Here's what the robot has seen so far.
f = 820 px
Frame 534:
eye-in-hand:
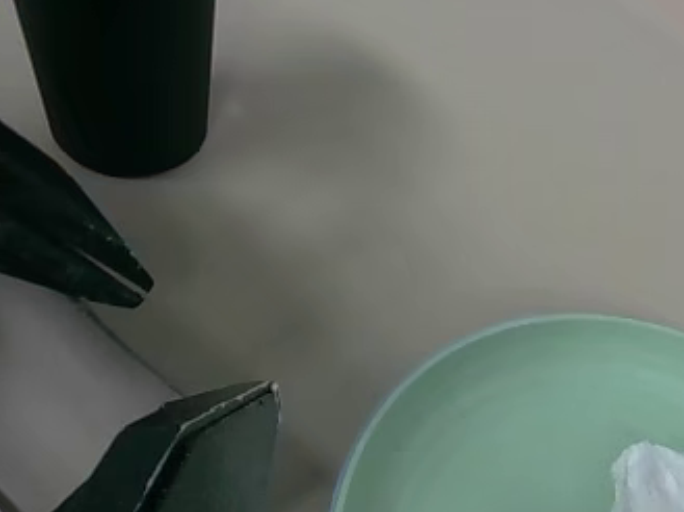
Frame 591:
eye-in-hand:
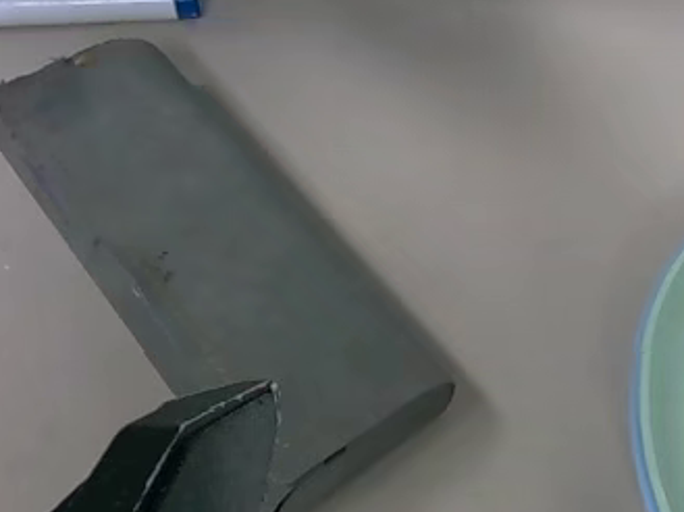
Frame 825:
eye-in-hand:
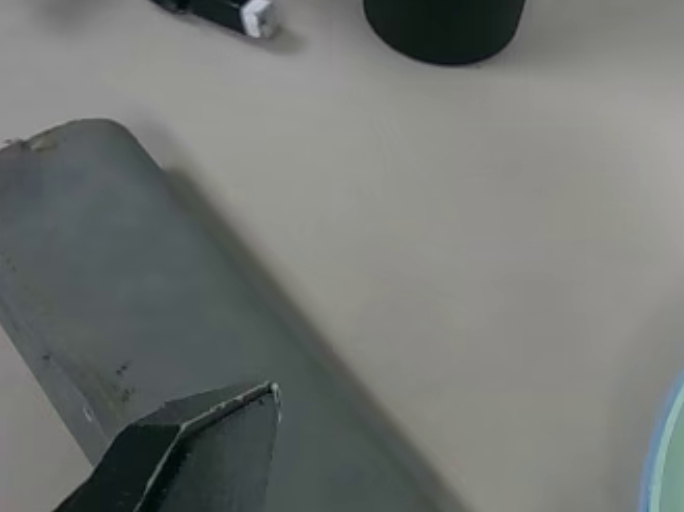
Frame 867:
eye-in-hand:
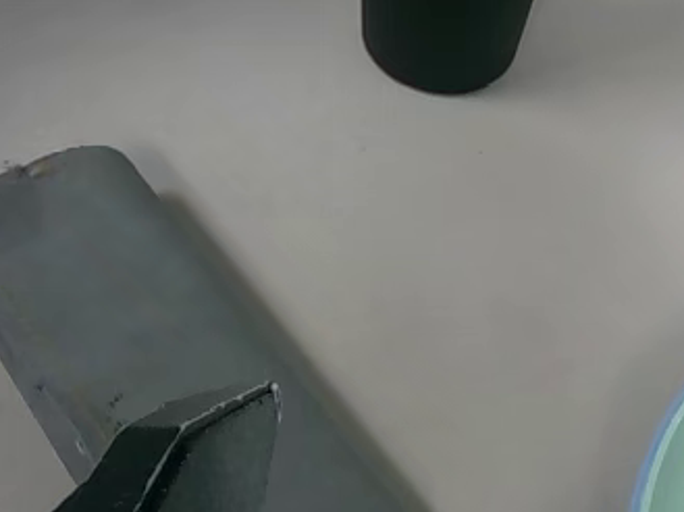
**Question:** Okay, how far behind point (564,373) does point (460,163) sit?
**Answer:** ~4.8 cm

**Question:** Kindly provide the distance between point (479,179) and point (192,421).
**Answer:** ~21.6 cm

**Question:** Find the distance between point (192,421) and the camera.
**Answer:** ~8.4 cm

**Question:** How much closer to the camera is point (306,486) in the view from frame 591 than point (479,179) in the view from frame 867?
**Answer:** 8.5 cm

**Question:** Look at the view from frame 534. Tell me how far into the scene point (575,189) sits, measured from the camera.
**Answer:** ~35.8 cm

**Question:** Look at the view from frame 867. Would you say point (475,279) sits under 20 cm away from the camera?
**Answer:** no

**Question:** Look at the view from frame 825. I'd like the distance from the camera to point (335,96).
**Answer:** ~29.8 cm

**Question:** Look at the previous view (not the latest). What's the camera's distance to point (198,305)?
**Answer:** ~22.6 cm

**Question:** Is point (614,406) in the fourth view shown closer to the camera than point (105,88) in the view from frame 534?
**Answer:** yes

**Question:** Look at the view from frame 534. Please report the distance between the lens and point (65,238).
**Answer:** ~23.1 cm

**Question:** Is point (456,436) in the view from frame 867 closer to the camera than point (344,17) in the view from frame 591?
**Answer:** yes

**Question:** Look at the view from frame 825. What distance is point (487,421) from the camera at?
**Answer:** ~22.7 cm

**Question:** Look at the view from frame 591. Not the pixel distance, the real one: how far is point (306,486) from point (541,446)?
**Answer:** ~6.8 cm

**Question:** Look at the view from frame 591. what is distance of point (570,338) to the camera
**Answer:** ~24.2 cm

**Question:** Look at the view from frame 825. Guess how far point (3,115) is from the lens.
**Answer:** ~29.4 cm

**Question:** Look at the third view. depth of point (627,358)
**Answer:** ~23.9 cm

